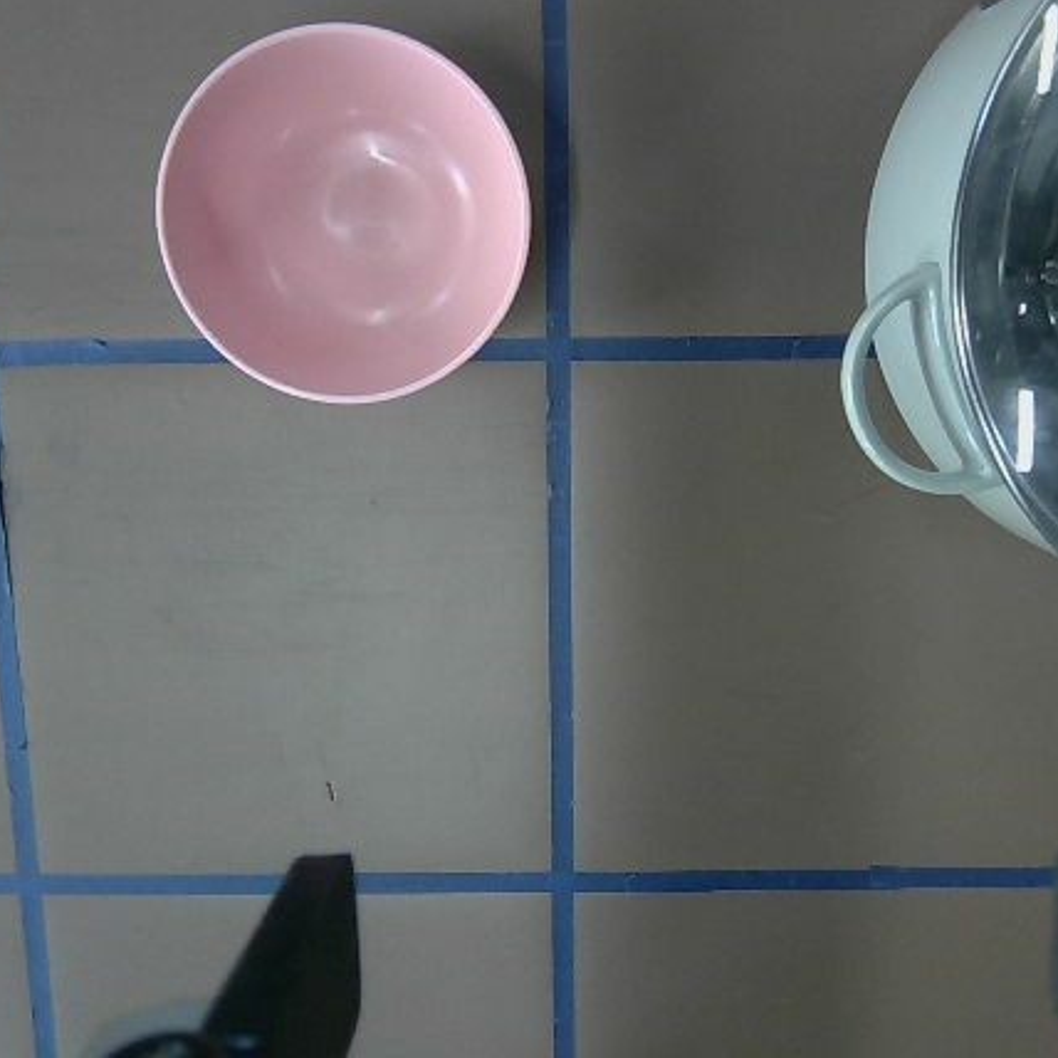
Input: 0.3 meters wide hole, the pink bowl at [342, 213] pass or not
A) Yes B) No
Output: A)
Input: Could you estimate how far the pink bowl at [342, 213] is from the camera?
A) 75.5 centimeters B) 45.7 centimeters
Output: B)
